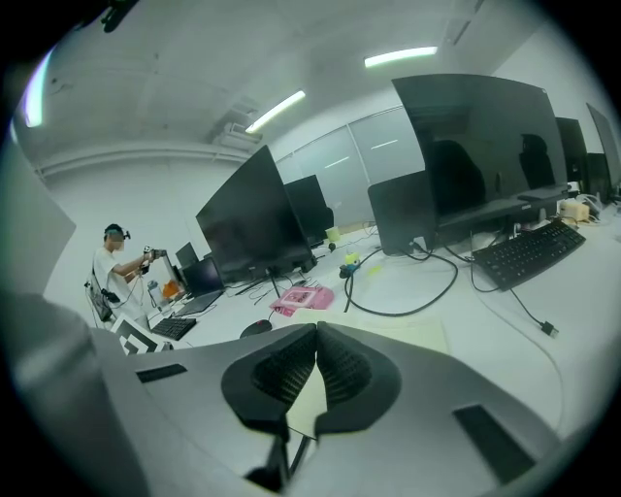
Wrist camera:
Measured from the camera, the point at (226,221) is 23in away.
The point at (371,301) lies at roughly 13in from the camera.
Taking depth into account, the point at (371,301) and the notebook at (413,337) are 5in apart.
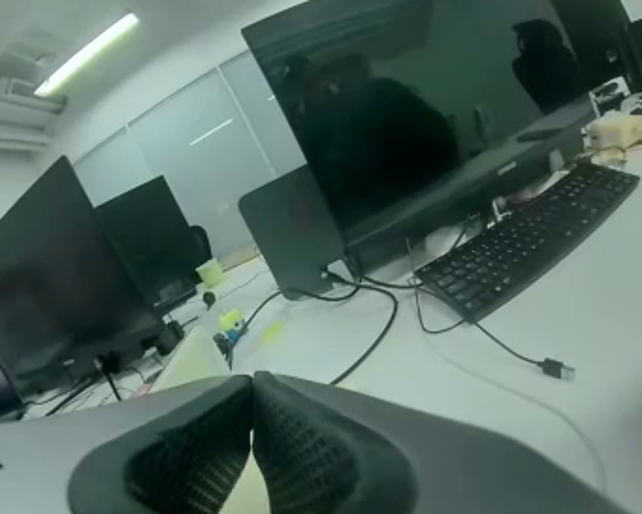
Measured from the camera, the point at (375,226) is 17in away.
The point at (368,89) lies at roughly 15in from the camera.
Taking depth into account, the point at (0,64) and the point at (375,226) are 158in apart.
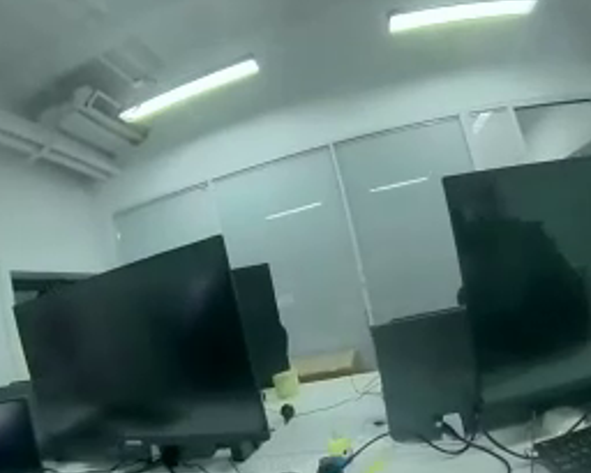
Measured from the camera, the point at (338,123) is 138in away.
The point at (338,224) lies at roughly 132in from the camera.
Taking depth into account, the point at (79,213) and the point at (338,224) are 110in apart.
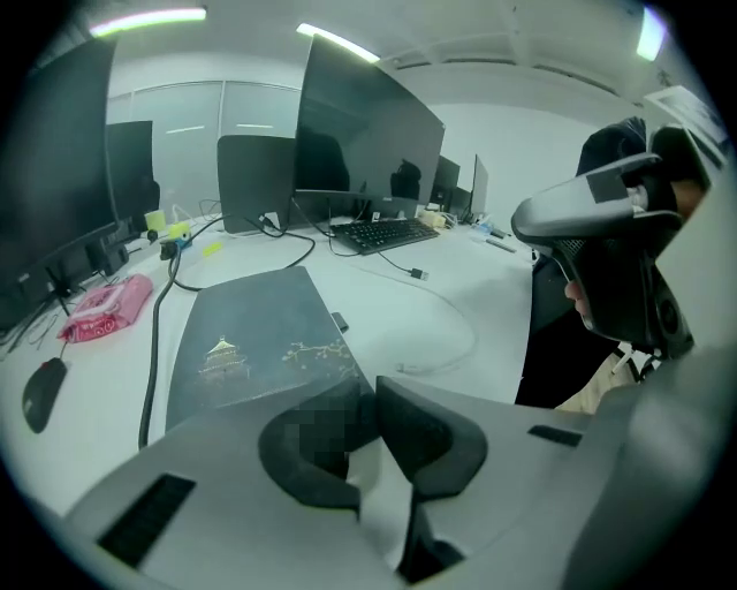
Measured from the camera, the point at (456,378) is 6in away.
The point at (465,243) lies at roughly 25in from the camera.
Taking depth into account, the point at (426,134) and the point at (456,378) are 30in apart.
